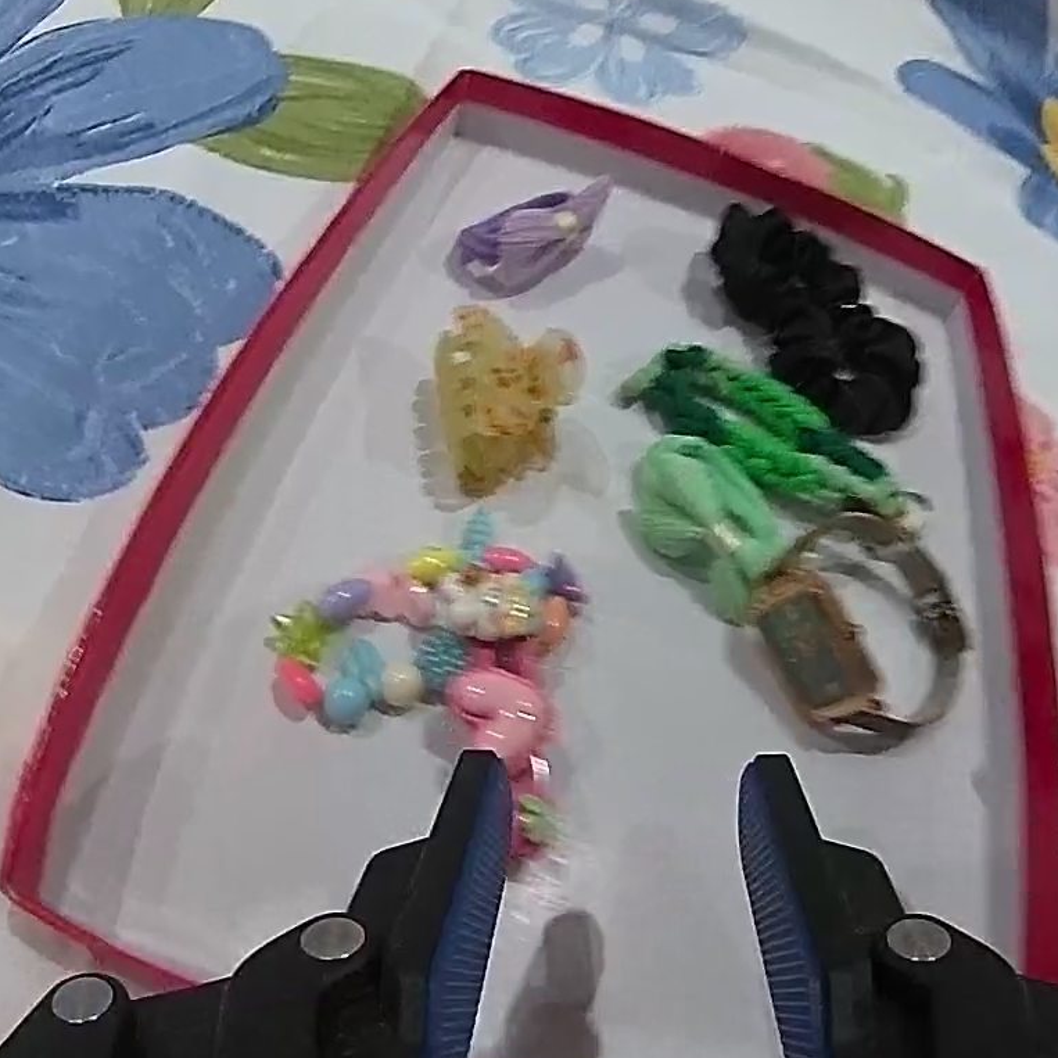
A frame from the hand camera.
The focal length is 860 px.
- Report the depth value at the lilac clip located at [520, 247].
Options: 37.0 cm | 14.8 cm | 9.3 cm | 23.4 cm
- 23.4 cm
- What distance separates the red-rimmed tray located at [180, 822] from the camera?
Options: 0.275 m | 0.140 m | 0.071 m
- 0.140 m
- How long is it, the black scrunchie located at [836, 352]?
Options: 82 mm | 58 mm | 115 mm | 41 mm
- 82 mm
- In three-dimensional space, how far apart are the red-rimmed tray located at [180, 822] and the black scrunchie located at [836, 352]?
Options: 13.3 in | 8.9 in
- 8.9 in
